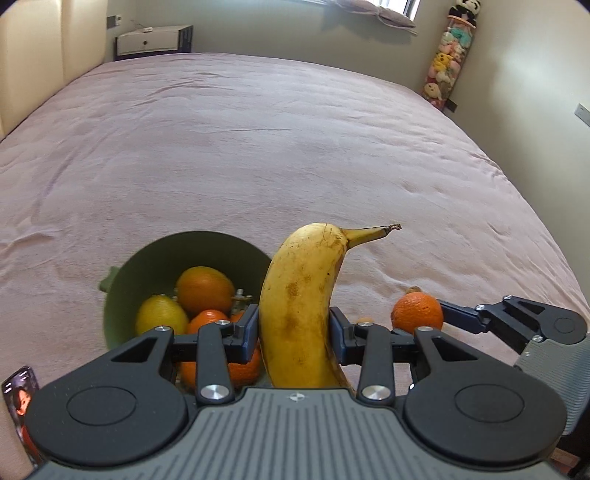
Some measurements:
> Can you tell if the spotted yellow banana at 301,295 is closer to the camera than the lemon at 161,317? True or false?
true
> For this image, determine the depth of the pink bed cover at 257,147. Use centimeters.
58.8
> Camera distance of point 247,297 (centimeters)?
32.6
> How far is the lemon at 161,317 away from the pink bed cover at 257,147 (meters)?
0.450
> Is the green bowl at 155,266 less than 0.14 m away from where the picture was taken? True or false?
false
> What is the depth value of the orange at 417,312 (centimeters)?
19.7
